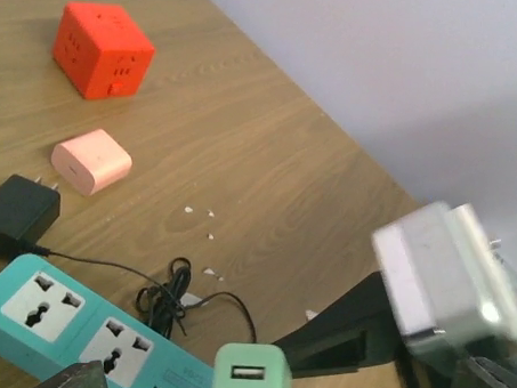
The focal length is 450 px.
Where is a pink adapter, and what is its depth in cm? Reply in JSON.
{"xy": [90, 160], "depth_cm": 33.8}
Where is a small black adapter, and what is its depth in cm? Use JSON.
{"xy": [19, 210], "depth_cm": 28.1}
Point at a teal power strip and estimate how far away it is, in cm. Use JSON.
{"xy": [34, 316], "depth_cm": 25.4}
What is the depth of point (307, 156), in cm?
57.2
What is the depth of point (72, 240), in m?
0.323
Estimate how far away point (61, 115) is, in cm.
38.3
